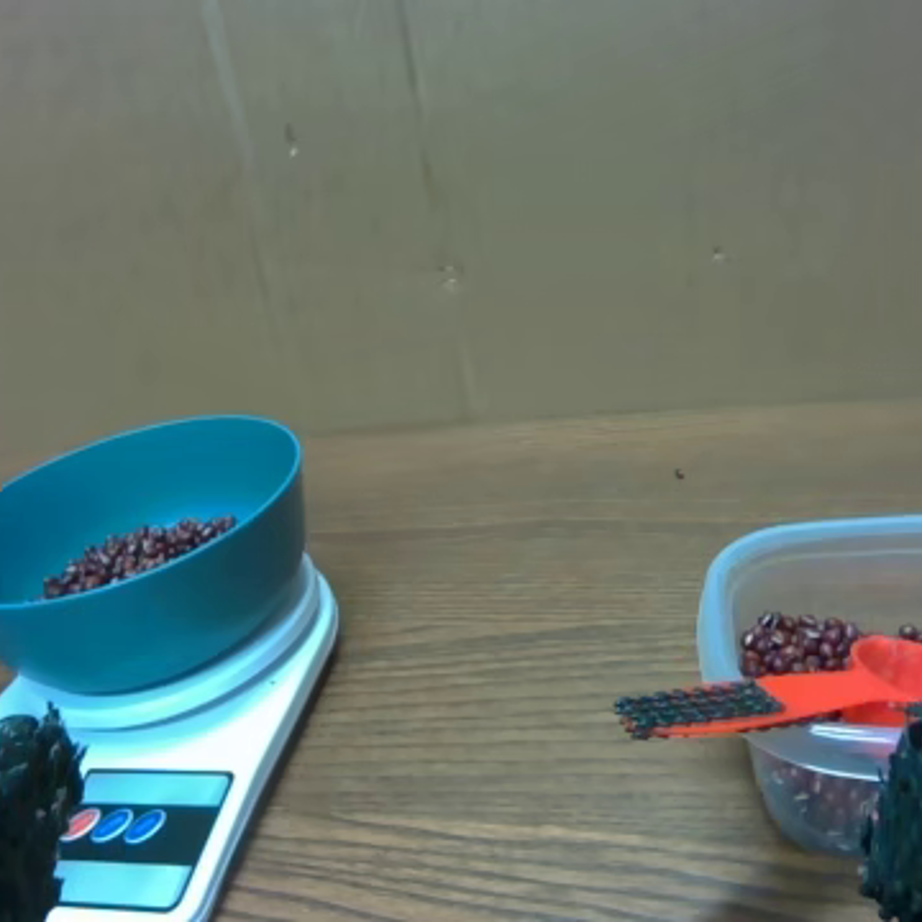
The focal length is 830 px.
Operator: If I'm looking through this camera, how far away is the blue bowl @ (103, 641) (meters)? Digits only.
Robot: 0.320
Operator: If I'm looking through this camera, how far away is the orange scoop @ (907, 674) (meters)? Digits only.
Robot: 0.274
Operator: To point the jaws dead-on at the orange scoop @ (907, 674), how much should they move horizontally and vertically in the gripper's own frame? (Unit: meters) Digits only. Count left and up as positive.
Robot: [-0.138, -0.108]
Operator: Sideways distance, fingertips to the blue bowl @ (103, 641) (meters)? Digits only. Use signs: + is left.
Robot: 0.150
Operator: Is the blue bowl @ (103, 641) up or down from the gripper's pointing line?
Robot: down
